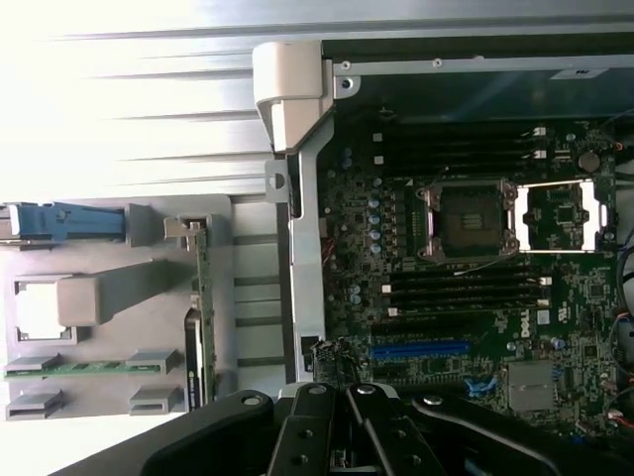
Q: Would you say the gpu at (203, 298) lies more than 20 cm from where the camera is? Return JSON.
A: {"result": true}
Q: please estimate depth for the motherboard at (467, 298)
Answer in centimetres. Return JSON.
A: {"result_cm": 36.3}
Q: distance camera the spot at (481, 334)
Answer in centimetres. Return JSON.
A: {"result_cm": 36.9}
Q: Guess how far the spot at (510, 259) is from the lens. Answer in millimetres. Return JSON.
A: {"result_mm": 365}
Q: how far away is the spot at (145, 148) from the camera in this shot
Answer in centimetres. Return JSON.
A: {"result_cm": 37.1}
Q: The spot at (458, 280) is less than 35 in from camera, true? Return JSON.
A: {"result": true}
